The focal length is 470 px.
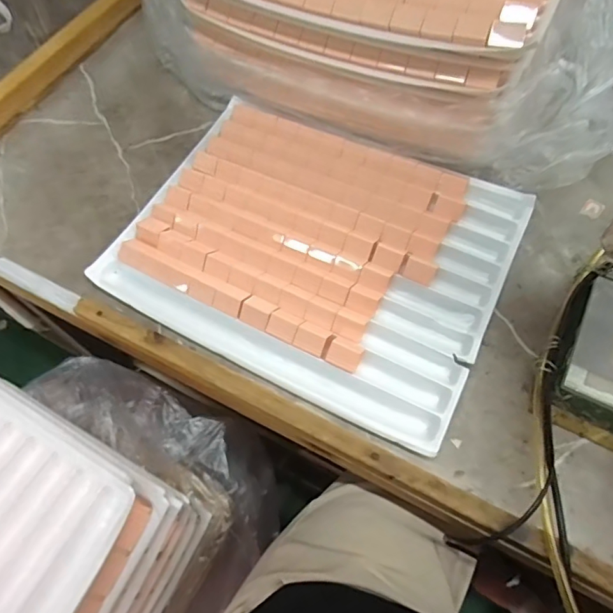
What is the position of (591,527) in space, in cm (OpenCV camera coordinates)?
(23.9, 18.6, 39.7)

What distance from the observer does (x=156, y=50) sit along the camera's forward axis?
0.672m

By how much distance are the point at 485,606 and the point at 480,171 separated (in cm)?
73.9

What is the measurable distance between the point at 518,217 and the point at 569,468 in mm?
260

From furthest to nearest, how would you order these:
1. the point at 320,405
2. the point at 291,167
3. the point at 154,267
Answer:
the point at 291,167 → the point at 154,267 → the point at 320,405

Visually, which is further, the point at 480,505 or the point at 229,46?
the point at 229,46

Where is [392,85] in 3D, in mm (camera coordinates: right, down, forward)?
(89, -230, 492)

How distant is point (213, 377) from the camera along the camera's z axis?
0.440 m

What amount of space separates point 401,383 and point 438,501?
4.31 inches

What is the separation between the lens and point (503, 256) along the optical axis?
19.79 inches

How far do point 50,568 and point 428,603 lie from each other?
0.333 metres

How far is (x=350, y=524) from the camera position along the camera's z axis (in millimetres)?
480

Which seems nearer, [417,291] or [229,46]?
[417,291]

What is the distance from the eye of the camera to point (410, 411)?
1.427ft

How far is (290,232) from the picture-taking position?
0.511 metres

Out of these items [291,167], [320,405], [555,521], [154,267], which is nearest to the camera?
[555,521]

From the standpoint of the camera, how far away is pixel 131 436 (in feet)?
2.047

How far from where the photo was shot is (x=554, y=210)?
0.536m

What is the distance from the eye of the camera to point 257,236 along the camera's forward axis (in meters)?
0.513

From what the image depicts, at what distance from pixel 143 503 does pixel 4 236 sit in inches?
13.87

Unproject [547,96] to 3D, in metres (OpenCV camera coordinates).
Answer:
(0.264, -0.231, 0.521)

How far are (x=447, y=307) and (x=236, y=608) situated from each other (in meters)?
0.360

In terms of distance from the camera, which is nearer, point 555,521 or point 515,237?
point 555,521
